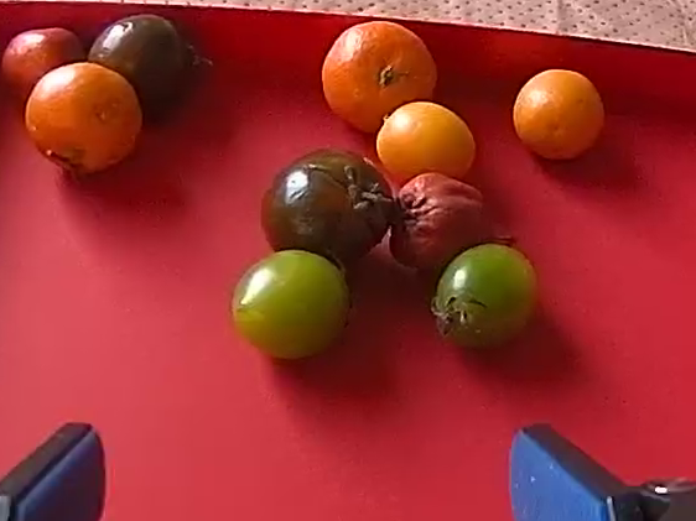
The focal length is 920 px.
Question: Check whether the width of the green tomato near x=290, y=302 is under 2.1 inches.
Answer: yes

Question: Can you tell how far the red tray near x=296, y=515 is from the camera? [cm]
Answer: 23.0 centimetres

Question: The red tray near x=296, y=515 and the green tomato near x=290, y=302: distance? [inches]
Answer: 2.3 inches

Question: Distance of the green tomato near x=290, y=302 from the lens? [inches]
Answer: 9.8 inches

